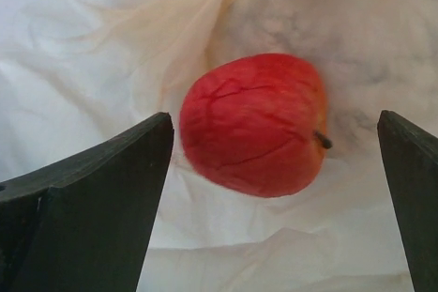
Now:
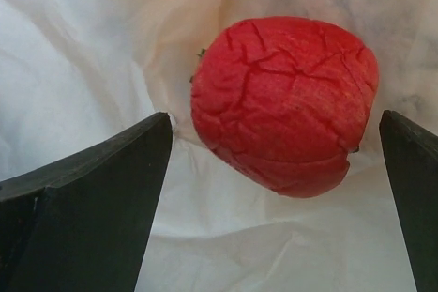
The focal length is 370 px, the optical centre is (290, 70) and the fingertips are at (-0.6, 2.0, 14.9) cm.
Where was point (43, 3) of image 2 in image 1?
[57, 70]
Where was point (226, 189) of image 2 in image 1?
[222, 210]
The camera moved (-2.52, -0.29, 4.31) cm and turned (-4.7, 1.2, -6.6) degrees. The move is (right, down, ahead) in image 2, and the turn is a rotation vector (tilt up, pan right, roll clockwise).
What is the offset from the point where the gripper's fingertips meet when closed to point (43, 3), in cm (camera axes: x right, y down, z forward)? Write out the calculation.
Match in image 1: (57, 70)
Lens distortion: small
Without the rotation = (57, 70) rotated by (4.7, -1.2, 6.6) degrees = (48, 12)
Parallax in y = 12 - 3 = 9 px, too small to triangulate
Depth ≈ 19.6 cm
Right of the camera ≈ -13.3 cm
Down from the camera ≈ -3.6 cm
Offset = (right, down, depth) - fingertips = (-13.3, -3.6, 19.6) - (-0.6, 2.0, 14.9) = (-12.7, -5.6, 4.7) cm
Between the fingers? no
